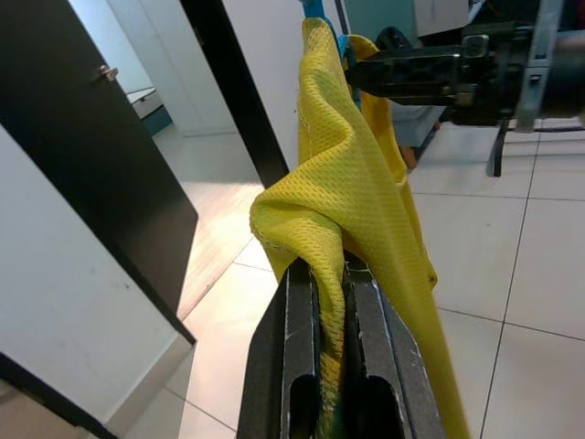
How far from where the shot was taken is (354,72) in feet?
0.818

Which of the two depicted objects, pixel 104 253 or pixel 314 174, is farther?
pixel 104 253

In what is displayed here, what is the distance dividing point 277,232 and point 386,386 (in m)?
0.042

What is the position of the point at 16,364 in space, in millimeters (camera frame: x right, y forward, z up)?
(-668, 883, -354)

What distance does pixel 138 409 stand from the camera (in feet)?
3.637

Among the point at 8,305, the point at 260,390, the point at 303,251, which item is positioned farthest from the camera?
the point at 8,305

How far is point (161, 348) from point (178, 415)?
202 millimetres

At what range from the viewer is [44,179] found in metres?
0.895

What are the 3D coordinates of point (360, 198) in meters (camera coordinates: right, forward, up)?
(0.018, 0.105, 0.005)

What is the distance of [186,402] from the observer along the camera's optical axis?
109.5 cm

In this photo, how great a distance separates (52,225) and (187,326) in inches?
23.22

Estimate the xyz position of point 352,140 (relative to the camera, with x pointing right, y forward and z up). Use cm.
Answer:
(1.7, 11.1, 2.3)

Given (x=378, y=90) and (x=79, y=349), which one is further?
(x=79, y=349)

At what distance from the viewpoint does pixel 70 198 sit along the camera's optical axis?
938mm

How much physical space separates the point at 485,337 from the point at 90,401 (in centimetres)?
109.6

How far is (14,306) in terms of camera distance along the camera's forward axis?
86.8 centimetres

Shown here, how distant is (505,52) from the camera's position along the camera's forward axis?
226mm

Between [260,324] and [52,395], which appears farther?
[52,395]

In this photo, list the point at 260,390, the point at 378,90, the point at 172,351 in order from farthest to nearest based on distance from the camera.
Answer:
the point at 172,351 → the point at 378,90 → the point at 260,390

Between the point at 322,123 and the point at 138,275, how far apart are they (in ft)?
3.564

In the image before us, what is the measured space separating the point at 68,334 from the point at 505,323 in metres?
1.171

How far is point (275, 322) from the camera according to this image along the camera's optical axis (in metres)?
0.072

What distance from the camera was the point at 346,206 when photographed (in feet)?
0.318
